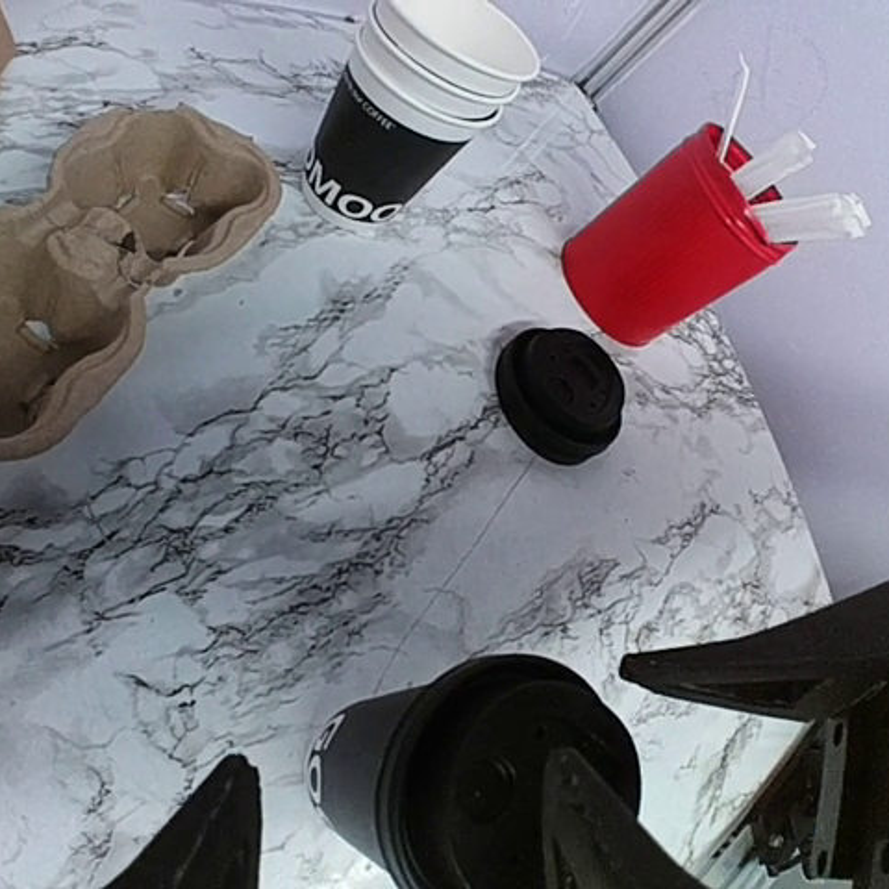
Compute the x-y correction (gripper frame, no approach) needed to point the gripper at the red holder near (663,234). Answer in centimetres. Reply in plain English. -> To line the gripper up with the red holder near (663,234) in its own frame, it should move 17.9 centimetres to the right and 6.6 centimetres up.
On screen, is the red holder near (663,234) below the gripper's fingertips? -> No.
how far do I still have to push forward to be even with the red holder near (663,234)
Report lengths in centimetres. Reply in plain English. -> The fingertips would draw even with the red holder near (663,234) after a forward move of 34.4 centimetres.
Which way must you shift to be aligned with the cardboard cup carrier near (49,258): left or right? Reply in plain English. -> The side of the gripper that the cardboard cup carrier near (49,258) is on is the left.
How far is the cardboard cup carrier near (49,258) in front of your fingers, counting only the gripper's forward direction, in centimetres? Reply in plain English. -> The remaining forward travel before the fingers are even with the cardboard cup carrier near (49,258) is 17.6 centimetres.
